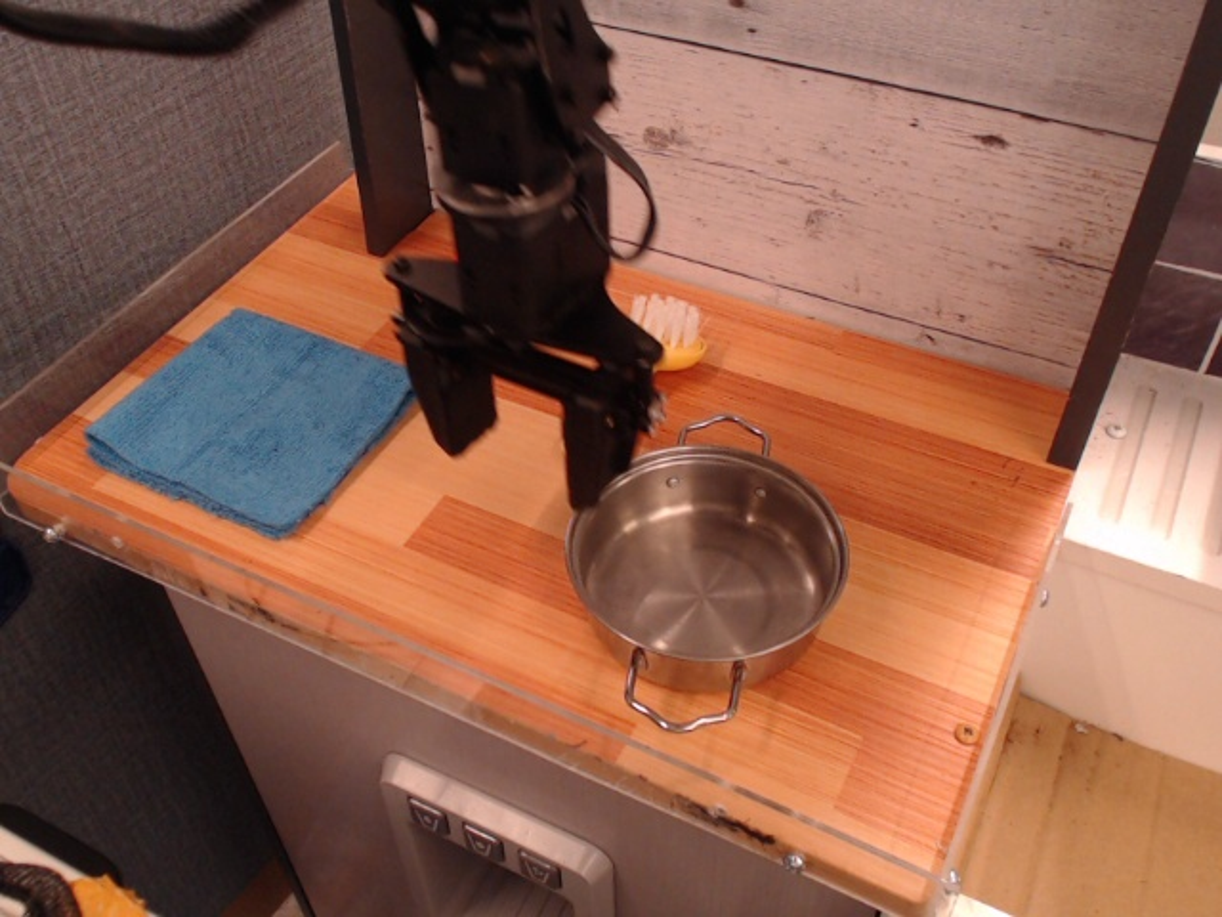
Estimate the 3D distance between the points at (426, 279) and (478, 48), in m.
0.084
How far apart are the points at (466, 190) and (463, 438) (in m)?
0.111
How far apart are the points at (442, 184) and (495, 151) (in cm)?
2.1
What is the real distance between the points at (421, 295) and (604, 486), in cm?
8.6
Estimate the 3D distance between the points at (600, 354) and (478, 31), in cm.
9.6
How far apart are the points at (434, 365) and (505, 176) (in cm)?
8.3
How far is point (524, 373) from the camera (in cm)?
37.0
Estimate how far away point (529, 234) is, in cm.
32.9
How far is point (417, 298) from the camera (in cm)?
38.7
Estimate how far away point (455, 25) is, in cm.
32.6
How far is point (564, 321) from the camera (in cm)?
35.2
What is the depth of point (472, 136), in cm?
31.4
